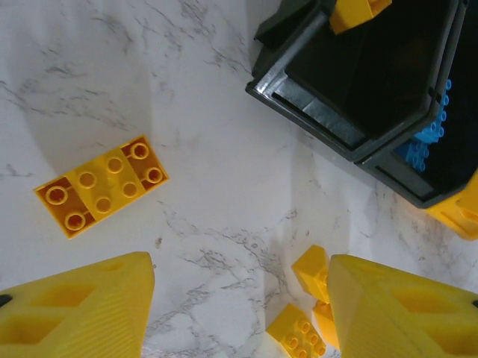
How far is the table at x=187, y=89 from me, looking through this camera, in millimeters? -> 203 millimeters
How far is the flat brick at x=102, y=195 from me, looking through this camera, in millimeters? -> 161 millimeters
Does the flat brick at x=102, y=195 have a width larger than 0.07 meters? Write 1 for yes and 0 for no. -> 0
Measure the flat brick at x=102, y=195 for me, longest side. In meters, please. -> 0.062 meters
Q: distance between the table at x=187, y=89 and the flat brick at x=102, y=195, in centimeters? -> 9.2 centimeters
